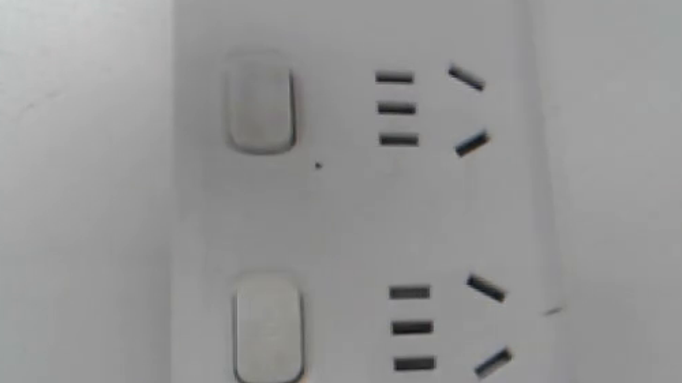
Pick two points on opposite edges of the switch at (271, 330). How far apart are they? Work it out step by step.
Real size ≈ 1.1 cm
Endpoints: (235, 331), (302, 330)
Apparent size = √((302 − 235)² + (331 − 330)²) = 67 px
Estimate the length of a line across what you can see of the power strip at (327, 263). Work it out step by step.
Real size ≈ 6.8 cm
Endpoints: (173, 263), (557, 263)
Apparent size = 557 − 173 = 384 px
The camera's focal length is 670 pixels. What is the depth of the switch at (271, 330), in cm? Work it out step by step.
Depth = focal length × real size / apparent size = 670 × 1.1 / 67 = 11.0 cm
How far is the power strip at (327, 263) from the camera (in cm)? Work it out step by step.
Depth = focal length × real size / apparent size = 670 × 6.8 / 384 = 11.9 cm
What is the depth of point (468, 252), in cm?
12.1
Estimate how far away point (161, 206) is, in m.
0.146
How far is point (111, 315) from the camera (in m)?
0.139
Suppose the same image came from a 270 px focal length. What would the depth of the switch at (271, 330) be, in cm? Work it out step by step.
Depth = focal length × real size / apparent size = 270 × 1.1 / 67 = 4.4 cm
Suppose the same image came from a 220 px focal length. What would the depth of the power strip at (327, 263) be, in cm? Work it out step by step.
Depth = focal length × real size / apparent size = 220 × 6.8 / 384 = 3.9 cm
